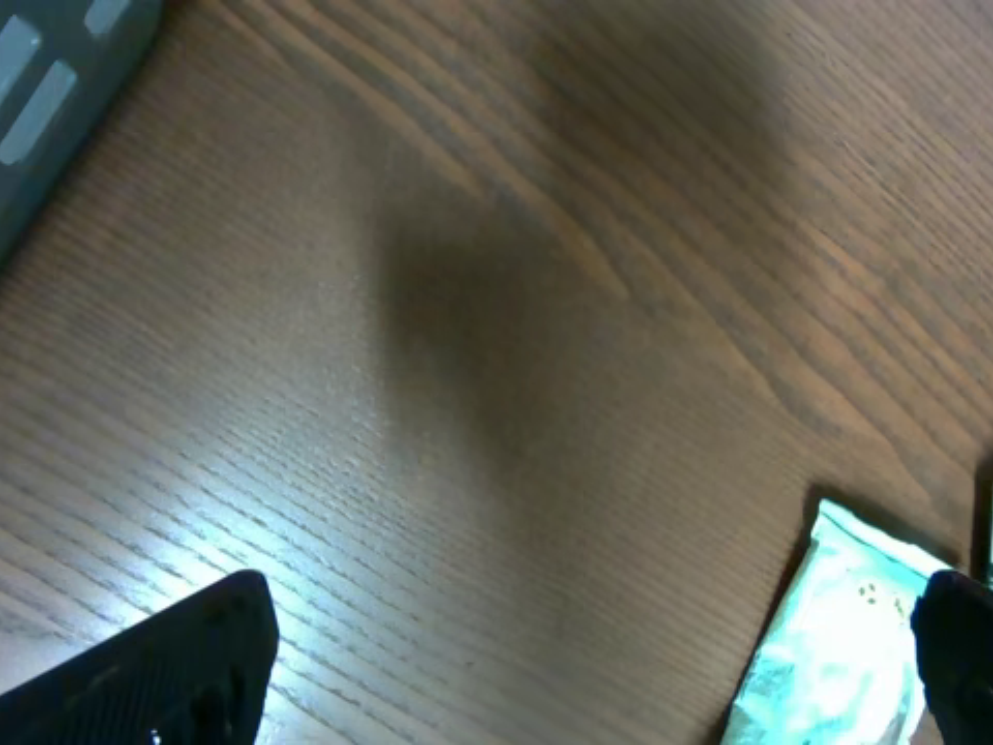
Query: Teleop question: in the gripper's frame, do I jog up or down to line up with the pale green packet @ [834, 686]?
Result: Down.
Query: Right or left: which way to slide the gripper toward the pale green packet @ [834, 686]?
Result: Right.
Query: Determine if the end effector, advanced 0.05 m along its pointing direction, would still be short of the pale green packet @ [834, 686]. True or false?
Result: True.
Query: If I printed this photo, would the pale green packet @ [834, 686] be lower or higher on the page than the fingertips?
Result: Lower.
